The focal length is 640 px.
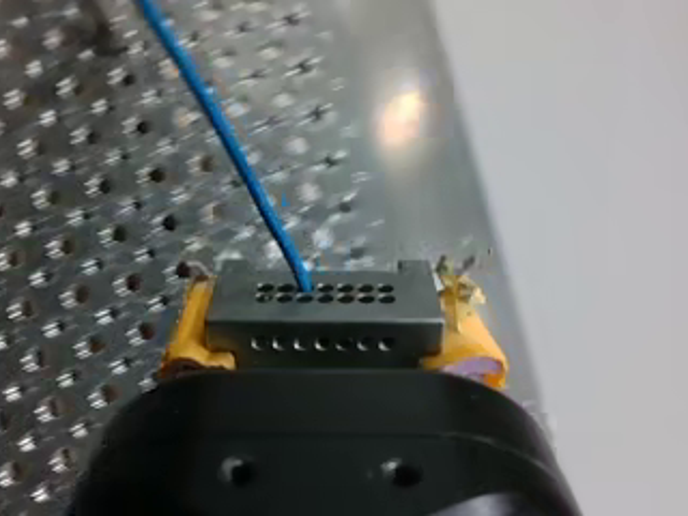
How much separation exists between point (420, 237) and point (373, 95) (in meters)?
0.063

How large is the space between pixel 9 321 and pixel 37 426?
0.042 m

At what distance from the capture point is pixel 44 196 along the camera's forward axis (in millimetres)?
249

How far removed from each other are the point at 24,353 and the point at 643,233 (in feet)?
0.865

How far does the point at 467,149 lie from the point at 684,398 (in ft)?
0.481

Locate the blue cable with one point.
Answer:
[224,138]

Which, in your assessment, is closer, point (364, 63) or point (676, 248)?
point (364, 63)

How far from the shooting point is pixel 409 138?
273 millimetres

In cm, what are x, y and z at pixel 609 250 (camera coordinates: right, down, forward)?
(11.6, -0.3, 28.8)

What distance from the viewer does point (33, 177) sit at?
9.71 inches

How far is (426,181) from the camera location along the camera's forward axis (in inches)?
10.77

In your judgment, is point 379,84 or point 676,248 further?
point 676,248

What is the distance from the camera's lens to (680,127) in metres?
0.297

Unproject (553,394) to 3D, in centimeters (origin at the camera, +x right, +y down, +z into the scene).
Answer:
(9.0, 5.9, 27.9)

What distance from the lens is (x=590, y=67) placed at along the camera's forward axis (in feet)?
0.954

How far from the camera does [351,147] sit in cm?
26.9

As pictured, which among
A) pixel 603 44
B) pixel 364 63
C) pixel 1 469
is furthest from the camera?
pixel 603 44

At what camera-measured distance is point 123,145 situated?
0.830 feet

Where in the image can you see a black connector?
(321, 312)
